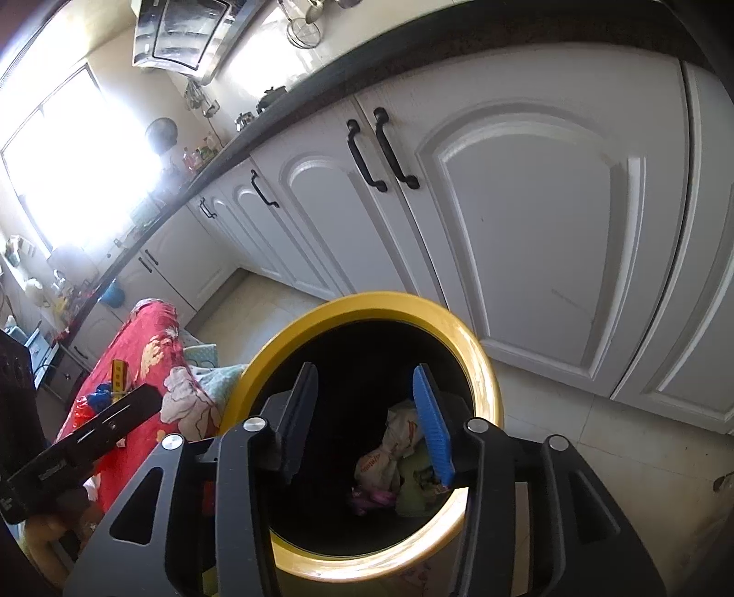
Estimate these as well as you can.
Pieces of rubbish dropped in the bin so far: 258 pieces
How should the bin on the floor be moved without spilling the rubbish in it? Keep it upright and hold the rim
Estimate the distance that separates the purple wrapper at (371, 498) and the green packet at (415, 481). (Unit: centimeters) My estimate is 7 cm.
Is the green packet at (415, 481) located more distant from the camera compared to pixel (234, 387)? Yep
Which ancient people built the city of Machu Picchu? The Inca
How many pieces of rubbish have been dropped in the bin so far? So far, 258 pieces of rubbish have been dropped in the bin.
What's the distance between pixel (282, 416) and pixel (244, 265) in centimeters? My estimate is 173 cm.
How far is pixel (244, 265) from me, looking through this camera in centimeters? Roughly 164 cm from the viewpoint.
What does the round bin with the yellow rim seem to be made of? Probably plastic
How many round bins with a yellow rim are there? Just one
